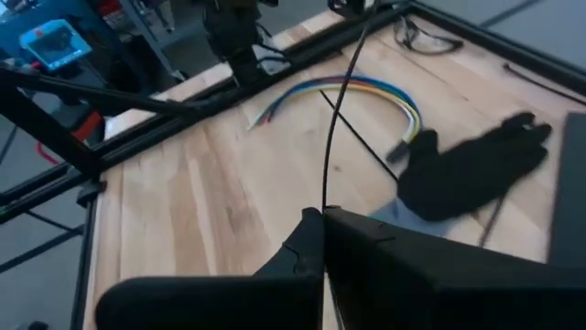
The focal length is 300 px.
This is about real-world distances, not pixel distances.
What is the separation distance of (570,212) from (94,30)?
2508 millimetres

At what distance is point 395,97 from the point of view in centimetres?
46.7

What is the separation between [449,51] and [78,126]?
2.131 metres

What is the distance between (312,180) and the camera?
1.403 ft

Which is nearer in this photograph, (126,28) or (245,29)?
(245,29)

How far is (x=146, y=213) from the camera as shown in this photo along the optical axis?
48.2cm

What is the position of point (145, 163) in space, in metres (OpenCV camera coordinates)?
(-0.287, -0.006, 0.567)

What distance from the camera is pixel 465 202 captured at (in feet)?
1.080

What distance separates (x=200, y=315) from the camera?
0.036m

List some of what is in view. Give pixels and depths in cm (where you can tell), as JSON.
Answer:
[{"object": "cables", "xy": [367, 85]}, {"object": "black glove", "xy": [472, 170], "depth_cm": 34.2}, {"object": "thin black zip tie", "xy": [330, 137]}]

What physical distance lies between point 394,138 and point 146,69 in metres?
2.692

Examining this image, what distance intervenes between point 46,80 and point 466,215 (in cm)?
62.7

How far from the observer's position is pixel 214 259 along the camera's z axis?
0.393m

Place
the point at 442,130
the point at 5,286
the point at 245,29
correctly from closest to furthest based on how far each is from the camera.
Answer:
the point at 442,130 → the point at 245,29 → the point at 5,286

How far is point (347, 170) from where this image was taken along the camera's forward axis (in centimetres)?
42.0

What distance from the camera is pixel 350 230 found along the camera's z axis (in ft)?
0.247

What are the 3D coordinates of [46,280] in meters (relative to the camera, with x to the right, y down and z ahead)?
(-1.313, 0.603, 1.552)

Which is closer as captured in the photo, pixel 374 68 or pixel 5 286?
pixel 374 68
